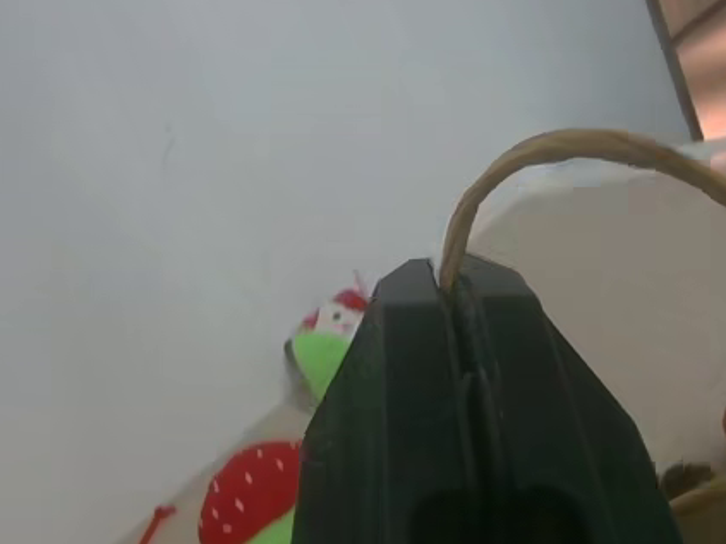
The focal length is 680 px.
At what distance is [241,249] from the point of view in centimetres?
65.6

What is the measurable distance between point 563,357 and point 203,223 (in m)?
0.59

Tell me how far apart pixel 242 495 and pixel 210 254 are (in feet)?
0.83

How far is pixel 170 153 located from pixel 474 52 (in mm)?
438

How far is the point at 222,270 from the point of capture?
0.64 m

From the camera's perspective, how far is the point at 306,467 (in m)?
0.07

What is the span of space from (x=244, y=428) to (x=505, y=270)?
58.5 centimetres

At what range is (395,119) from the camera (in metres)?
0.80

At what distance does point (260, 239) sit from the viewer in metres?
0.67

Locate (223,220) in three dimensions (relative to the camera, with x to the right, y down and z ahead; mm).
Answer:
(-131, -49, 650)

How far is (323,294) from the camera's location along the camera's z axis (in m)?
0.70

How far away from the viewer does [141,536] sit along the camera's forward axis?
55.7cm

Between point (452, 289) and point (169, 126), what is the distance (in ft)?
1.96

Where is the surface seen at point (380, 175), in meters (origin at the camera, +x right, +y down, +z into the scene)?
(0.020, -0.109, 0.772)

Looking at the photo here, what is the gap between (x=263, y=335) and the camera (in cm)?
65.8

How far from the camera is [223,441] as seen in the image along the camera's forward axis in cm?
62.2

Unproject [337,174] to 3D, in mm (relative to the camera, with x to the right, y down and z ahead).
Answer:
(-28, -106, 739)
